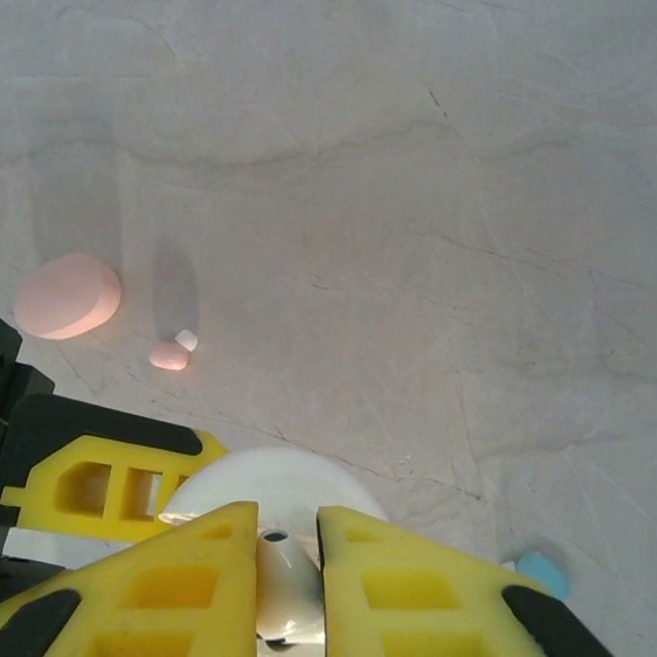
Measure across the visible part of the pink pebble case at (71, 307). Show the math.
Physical size ≈ 4.4 cm
Edges: (49, 263), (84, 333)
Size in pixels = √((84 − 49)² + (333 − 263)²) = 78 px
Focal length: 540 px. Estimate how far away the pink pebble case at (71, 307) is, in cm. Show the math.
Depth = focal length × physical size / size in pixels = 540 × 4.4 / 78 = 30.5 cm
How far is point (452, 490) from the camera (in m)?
0.248
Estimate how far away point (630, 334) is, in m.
0.238
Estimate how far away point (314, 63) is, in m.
0.303
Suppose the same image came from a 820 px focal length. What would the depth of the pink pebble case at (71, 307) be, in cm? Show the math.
Depth = focal length × physical size / size in pixels = 820 × 4.4 / 78 = 46.3 cm
